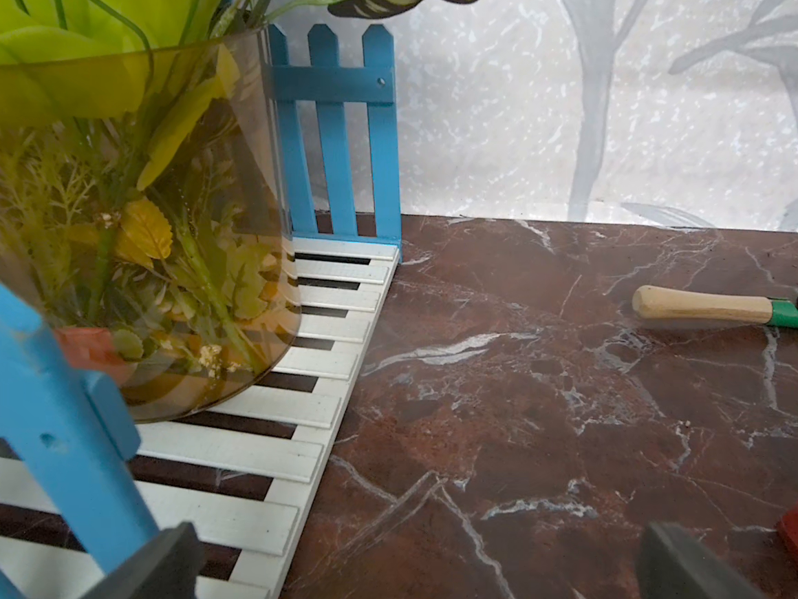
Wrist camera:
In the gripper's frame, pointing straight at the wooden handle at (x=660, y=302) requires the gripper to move down.
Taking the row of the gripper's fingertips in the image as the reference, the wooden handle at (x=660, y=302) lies above it.
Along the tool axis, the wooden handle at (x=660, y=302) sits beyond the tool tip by 21.1 cm.
